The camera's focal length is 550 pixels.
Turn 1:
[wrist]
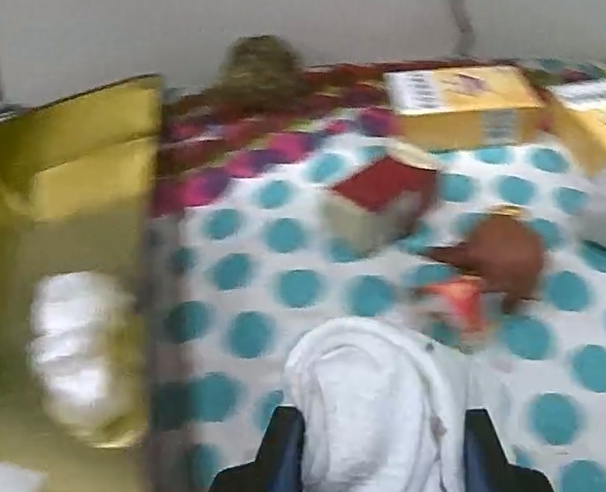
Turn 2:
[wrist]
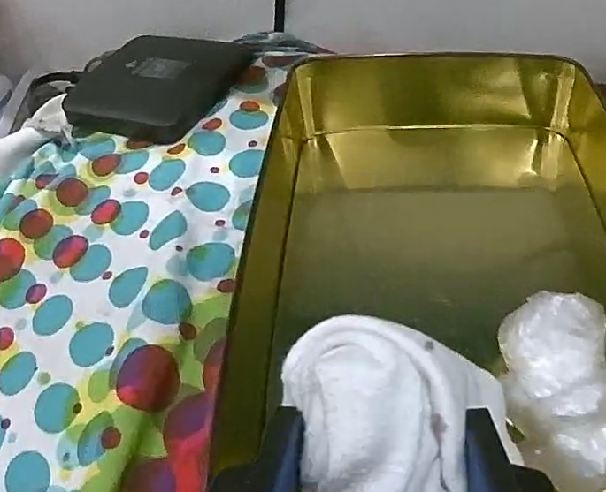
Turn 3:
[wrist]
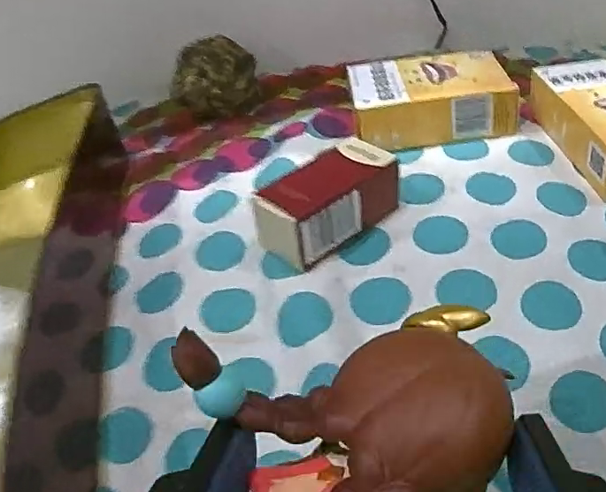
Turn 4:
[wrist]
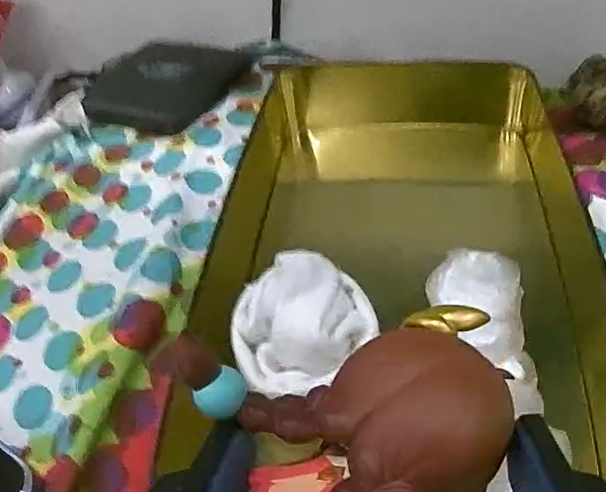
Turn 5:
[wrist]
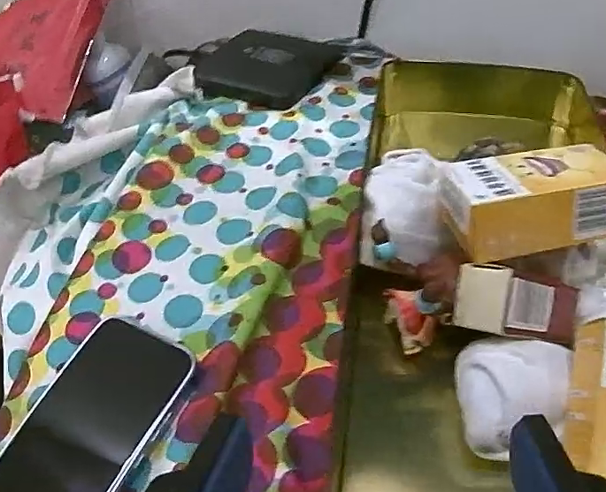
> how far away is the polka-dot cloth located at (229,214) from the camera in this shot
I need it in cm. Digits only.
36.6
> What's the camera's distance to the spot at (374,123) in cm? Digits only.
33.2
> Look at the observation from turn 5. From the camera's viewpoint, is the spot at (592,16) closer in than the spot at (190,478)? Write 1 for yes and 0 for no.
0
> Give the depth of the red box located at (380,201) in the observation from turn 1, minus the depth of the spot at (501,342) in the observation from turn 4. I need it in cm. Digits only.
6.2
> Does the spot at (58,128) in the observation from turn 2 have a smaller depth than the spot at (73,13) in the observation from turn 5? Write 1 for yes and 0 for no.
1
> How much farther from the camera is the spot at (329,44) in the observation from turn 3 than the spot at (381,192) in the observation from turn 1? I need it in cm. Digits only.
11.3
